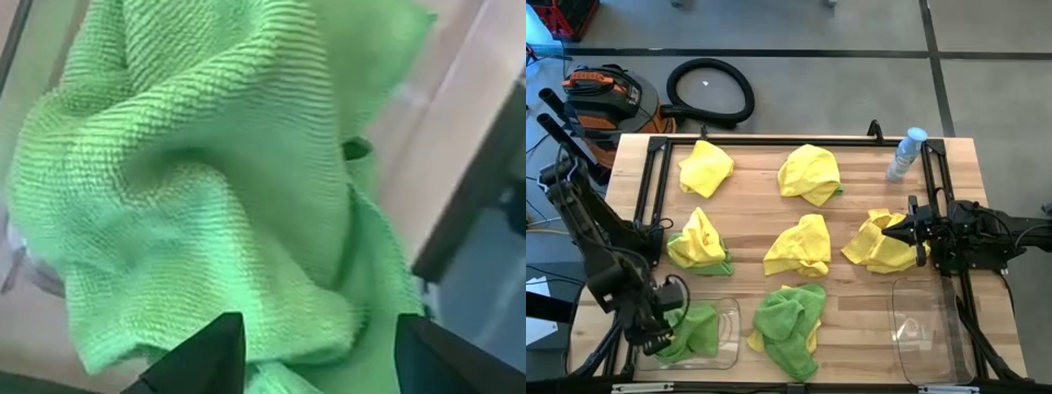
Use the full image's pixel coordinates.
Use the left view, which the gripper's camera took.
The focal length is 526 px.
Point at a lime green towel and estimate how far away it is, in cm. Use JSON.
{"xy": [219, 182], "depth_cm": 14.8}
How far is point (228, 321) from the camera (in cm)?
9.9
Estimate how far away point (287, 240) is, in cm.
18.4
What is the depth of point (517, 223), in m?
0.289
